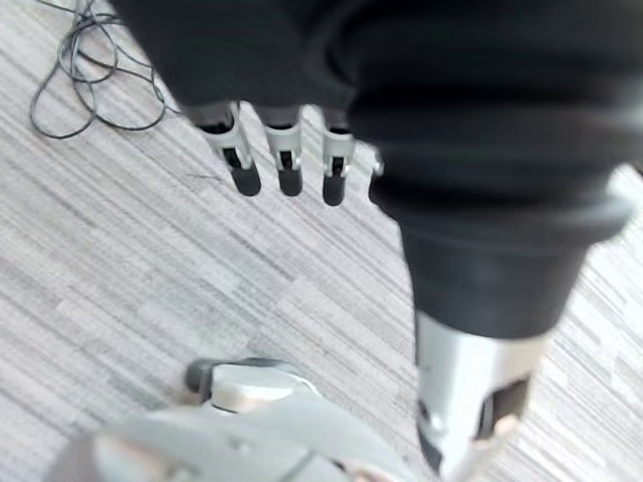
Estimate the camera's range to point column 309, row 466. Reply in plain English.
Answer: Point column 309, row 466 sits about 0.182 m away.
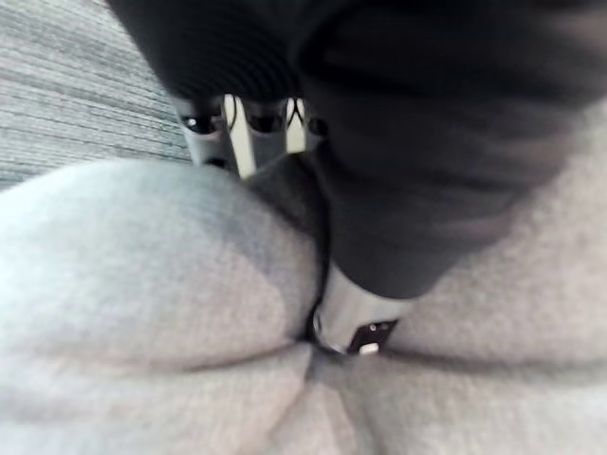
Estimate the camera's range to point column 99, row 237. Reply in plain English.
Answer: Point column 99, row 237 sits about 0.060 m away.
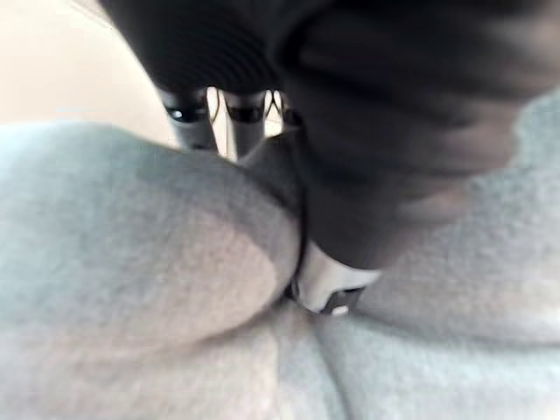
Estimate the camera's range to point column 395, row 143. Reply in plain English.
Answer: Point column 395, row 143 sits about 0.050 m away.
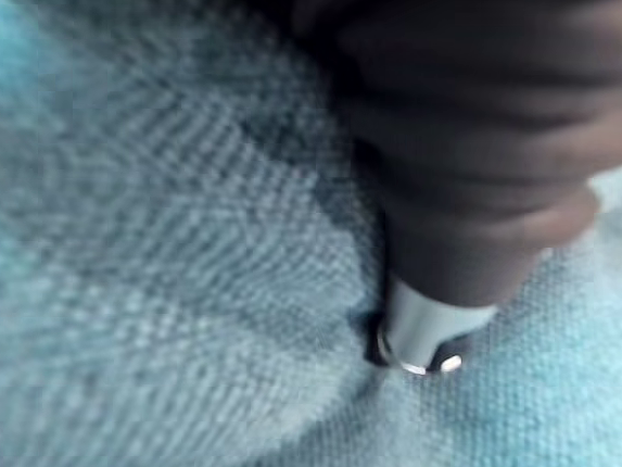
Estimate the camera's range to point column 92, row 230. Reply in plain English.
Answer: Point column 92, row 230 sits about 0.082 m away.
